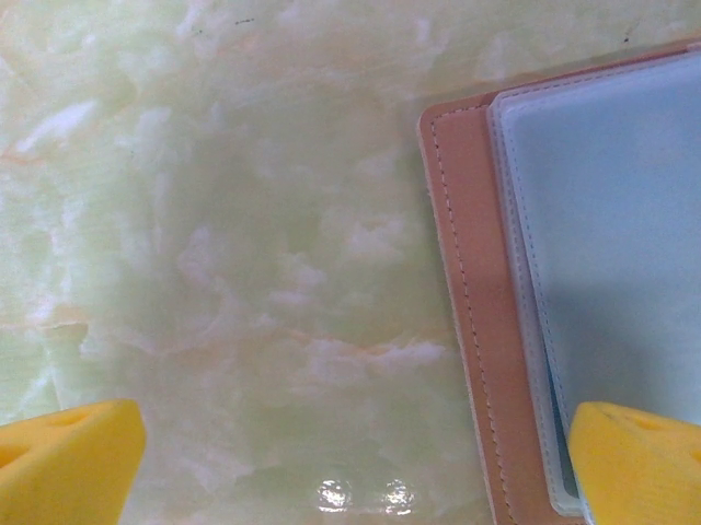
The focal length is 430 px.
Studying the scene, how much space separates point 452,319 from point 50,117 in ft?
0.437

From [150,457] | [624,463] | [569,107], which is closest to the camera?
[624,463]

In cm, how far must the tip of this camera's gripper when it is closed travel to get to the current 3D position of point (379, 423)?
1.9

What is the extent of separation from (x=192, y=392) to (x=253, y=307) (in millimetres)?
30

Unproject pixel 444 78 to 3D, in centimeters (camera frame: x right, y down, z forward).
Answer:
(2.4, -4.6, 10.8)

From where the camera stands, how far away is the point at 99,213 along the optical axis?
0.127m

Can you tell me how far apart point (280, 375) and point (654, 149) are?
0.335ft

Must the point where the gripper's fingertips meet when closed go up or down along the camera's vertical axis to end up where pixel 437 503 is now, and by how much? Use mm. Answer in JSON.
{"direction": "down", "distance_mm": 30}

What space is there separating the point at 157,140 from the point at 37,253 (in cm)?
5.2

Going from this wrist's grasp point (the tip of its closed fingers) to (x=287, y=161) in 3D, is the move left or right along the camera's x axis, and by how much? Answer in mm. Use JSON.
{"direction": "left", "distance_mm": 18}

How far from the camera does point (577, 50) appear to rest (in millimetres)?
102

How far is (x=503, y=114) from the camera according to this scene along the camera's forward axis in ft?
0.337

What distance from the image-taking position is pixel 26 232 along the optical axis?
0.131 m

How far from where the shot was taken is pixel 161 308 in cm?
12.2

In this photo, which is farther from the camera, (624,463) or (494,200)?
(494,200)

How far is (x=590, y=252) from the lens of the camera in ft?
0.311

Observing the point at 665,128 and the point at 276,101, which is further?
the point at 276,101

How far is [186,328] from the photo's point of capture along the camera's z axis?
0.395ft

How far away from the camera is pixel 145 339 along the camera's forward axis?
12.3 cm

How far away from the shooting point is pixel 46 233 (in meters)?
0.130

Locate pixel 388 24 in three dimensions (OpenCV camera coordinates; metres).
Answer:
(0.010, -0.062, 0.111)

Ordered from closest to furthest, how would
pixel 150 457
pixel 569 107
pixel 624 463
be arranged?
pixel 624 463 → pixel 569 107 → pixel 150 457

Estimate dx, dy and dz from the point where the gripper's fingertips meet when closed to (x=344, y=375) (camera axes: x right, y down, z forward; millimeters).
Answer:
(-3, 0, 16)

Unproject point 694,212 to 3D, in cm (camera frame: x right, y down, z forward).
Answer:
(7.4, -1.1, 9.1)

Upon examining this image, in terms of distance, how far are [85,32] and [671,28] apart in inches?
6.22

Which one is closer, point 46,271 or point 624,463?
point 624,463

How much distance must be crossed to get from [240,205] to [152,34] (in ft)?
0.191
